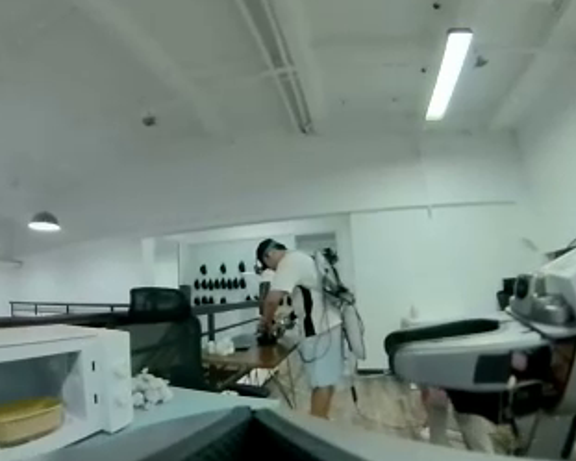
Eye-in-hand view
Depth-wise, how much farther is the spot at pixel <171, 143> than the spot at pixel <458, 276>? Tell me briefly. Close to 0.91m.
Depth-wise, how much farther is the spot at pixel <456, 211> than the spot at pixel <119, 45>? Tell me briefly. Close to 1.22m.
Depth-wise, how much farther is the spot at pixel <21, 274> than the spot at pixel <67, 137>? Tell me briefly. Close to 1.07m.
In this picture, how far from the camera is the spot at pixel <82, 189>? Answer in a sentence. The spot at pixel <82, 189> sits about 4.62m away.
